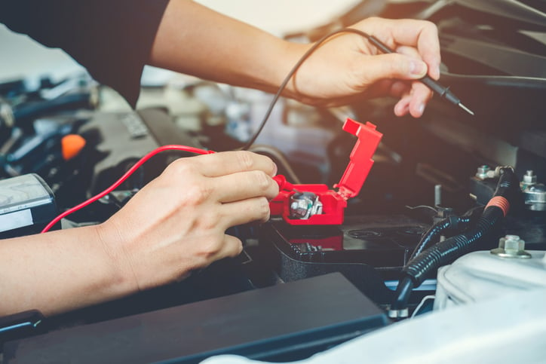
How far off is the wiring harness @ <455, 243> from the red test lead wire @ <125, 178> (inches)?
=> approx 11.9 inches
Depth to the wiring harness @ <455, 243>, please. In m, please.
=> 0.555 metres from the camera.
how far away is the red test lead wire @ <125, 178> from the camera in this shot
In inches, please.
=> Around 27.0 inches.
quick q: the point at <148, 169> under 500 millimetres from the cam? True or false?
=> False
